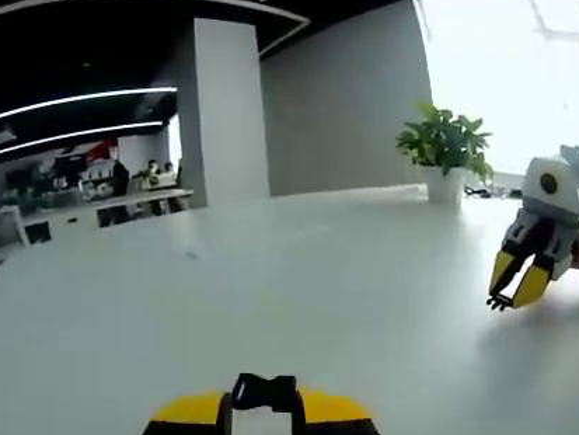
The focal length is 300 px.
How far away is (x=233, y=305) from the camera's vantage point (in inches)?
11.50

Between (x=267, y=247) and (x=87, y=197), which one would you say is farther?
(x=87, y=197)

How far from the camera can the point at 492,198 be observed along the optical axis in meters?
1.17

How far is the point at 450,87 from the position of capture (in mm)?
2161

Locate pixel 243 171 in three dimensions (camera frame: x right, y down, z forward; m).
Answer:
(-0.492, -0.498, 3.179)

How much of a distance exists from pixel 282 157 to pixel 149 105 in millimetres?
2781

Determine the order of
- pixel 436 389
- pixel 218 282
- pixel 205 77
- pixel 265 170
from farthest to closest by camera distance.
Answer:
pixel 265 170 > pixel 205 77 > pixel 218 282 > pixel 436 389

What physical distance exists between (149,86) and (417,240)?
4976 mm

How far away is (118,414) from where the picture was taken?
0.13 m

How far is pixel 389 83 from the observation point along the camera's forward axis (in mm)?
2545

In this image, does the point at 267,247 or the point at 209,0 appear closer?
the point at 267,247

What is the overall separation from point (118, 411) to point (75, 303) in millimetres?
223

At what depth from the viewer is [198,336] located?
0.23 m

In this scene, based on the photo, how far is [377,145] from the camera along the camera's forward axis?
279.6 centimetres

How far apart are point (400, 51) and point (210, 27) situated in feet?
6.38

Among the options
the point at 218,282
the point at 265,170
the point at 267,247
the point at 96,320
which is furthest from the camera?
the point at 265,170

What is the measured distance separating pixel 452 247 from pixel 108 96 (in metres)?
5.27

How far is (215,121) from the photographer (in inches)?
114.85

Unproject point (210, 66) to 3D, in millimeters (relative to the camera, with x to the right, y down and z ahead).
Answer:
(-768, -1618, 2784)

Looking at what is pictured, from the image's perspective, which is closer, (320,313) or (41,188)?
(320,313)

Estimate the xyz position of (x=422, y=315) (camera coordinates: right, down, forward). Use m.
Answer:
(0.129, 0.087, 0.251)

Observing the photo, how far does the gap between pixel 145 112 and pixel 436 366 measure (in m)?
5.59

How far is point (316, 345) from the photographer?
0.22m
